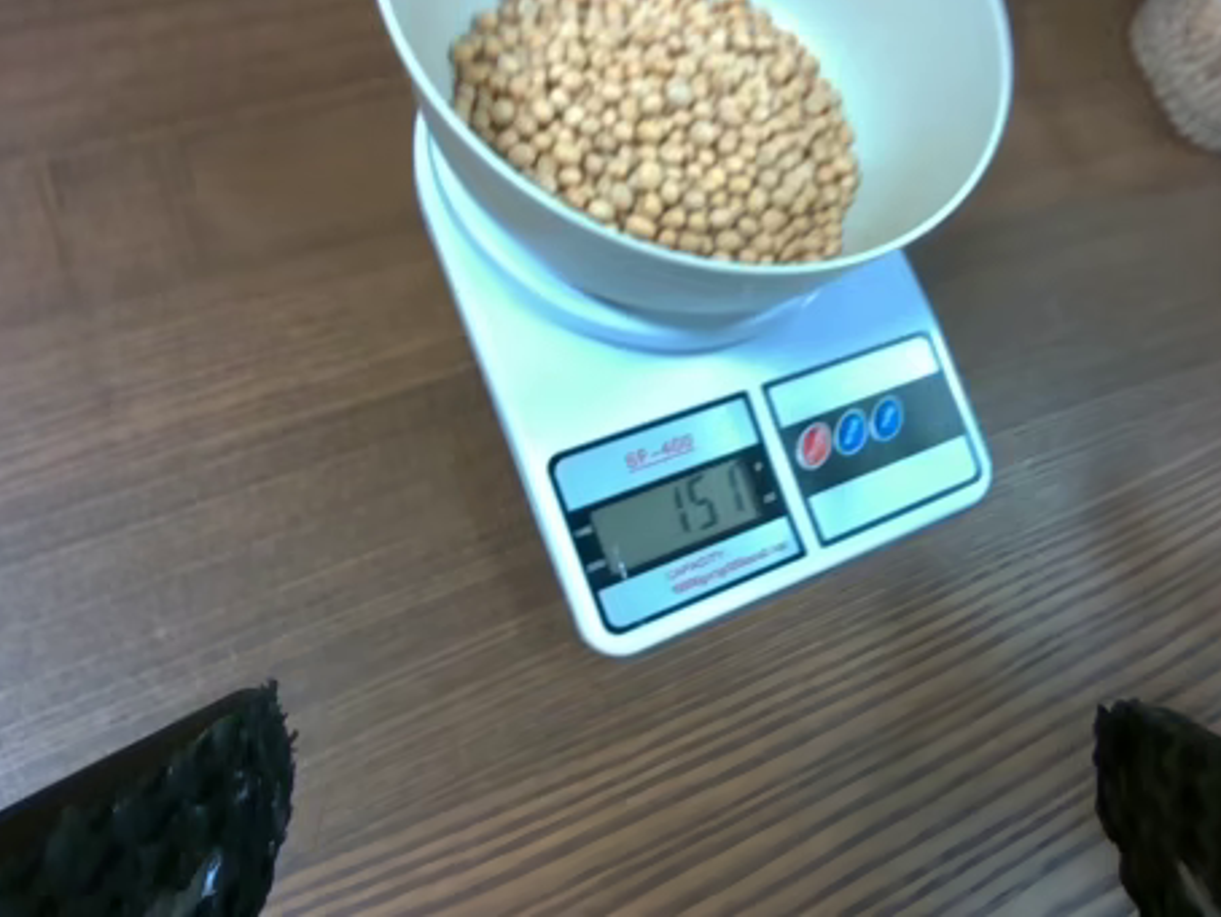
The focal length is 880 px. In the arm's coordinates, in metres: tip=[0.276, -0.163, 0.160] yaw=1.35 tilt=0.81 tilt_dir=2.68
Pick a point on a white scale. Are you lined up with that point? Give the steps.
White scale: at (746, 447)
Going straight down, the gripper lands at: (562, 733)
Error right in the image ≈ 0.051 m
Error up in the image ≈ 0.085 m
Image right, in the arm's axes = (cos(yaw), sin(yaw)) = (cos(1.35), sin(1.35)) = (0.219, 0.976)
Image up, in the arm's axes = (-sin(yaw), cos(yaw)) = (-0.976, 0.219)
Move = error right × image right + error up × image up = 0.051 × (0.219, 0.976) + 0.085 × (-0.976, 0.219) = (-0.072, 0.068) m
New position = tip + move = (0.276, -0.163) + (-0.072, 0.068) = (0.204, -0.095) m
Distance to move = √((-0.072)² + 0.068²) = 0.099 m
Lined up (within 0.02 m)? 0.099 ≥ 0.02, so no
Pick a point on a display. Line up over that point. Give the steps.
Display: at (697, 504)
Going straight down, the gripper lands at: (562, 733)
Error right in the image ≈ 0.035 m
Error up in the image ≈ 0.066 m
Image right, in the arm's axes = (cos(yaw), sin(yaw)) = (cos(1.35), sin(1.35)) = (0.219, 0.976)
Image up, in the arm's axes = (-sin(yaw), cos(yaw)) = (-0.976, 0.219)
Move = error right × image right + error up × image up = 0.035 × (0.219, 0.976) + 0.066 × (-0.976, 0.219) = (-0.057, 0.049) m
New position = tip + move = (0.276, -0.163) + (-0.057, 0.049) = (0.219, -0.114) m
Distance to move = √((-0.057)² + 0.049²) = 0.075 m
Lined up before moving (within 0.02 m)? 0.075 ≥ 0.02, so no
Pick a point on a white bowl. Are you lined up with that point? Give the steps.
White bowl: at (894, 14)
Going straight down, the gripper lands at: (562, 733)
Error right in the image ≈ 0.083 m
Error up in the image ≈ 0.213 m
Image right, in the arm's axes = (cos(yaw), sin(yaw)) = (cos(1.35), sin(1.35)) = (0.219, 0.976)
Image up, in the arm's axes = (-sin(yaw), cos(yaw)) = (-0.976, 0.219)
Move = error right × image right + error up × image up = 0.083 × (0.219, 0.976) + 0.213 × (-0.976, 0.219) = (-0.190, 0.128) m
New position = tip + move = (0.276, -0.163) + (-0.190, 0.128) = (0.086, -0.035) m
Distance to move = √((-0.190)² + 0.128²) = 0.229 m
Lined up (within 0.02 m)? 0.229 ≥ 0.02, so no
